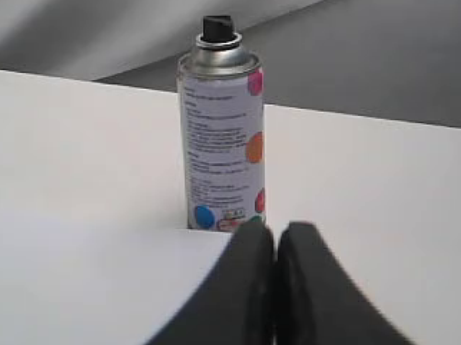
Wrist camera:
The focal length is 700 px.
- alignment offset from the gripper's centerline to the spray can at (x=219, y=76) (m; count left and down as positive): 0.027, 0.065
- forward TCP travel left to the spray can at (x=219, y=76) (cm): 34.3
